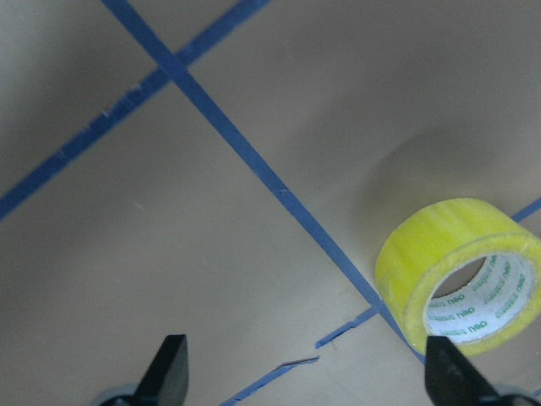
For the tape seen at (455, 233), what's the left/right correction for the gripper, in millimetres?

right 102 millimetres

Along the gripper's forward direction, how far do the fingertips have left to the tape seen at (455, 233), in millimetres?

91 millimetres

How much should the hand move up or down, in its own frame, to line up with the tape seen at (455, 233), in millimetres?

up 30 millimetres

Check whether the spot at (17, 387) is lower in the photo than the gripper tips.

yes

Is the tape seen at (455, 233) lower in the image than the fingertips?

no

